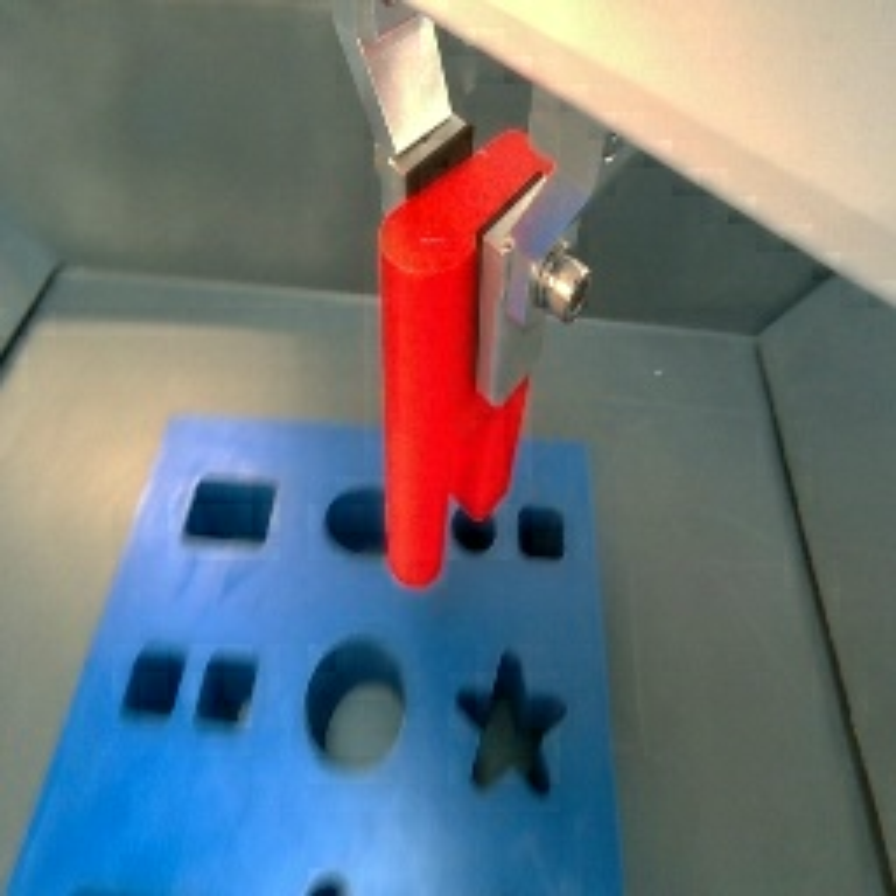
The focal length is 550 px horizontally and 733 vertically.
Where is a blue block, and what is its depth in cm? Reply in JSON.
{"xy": [253, 589], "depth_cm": 25.6}
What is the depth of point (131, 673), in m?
0.237
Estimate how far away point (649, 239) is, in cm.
36.6
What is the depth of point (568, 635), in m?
0.246
